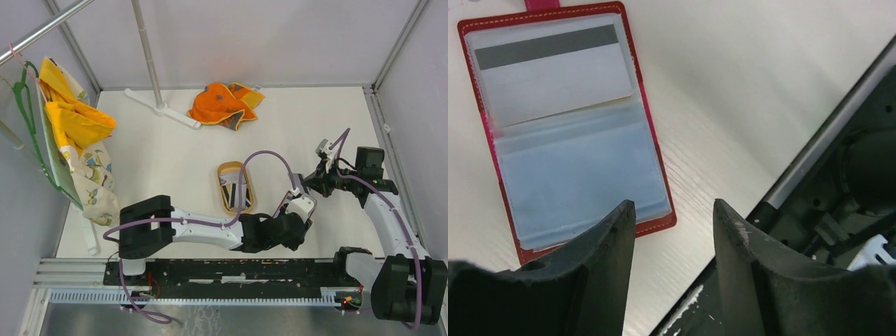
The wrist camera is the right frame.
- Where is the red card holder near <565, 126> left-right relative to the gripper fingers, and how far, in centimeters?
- 6.8 cm left, more or less.
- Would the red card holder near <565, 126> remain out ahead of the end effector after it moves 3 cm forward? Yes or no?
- Yes.
